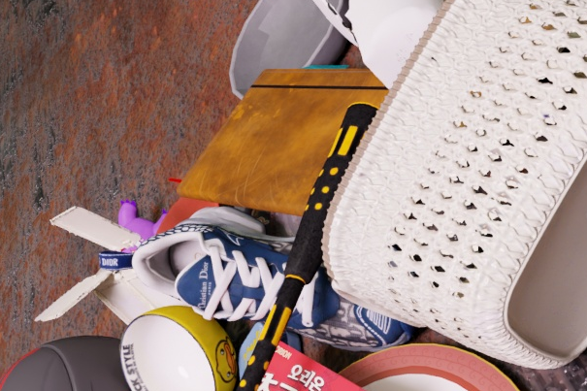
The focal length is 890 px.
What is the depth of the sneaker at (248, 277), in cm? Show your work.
Edge pixels: (142, 241), (415, 329)
True size across the line of sight ≈ 23.3 cm
Size in the image = √((415 − 142)² + (329 − 241)²) = 287 px
Distance = focal length × true size ÷ size in the image = 890 × 23.3 ÷ 287 = 72.3 cm
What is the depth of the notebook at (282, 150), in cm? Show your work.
Edge pixels: (177, 190), (387, 91)
True size across the line of sight ≈ 20.8 cm
Size in the image = √((387 − 177)² + (190 − 91)²) = 232 px
Distance = focal length × true size ÷ size in the image = 890 × 20.8 ÷ 232 = 79.8 cm
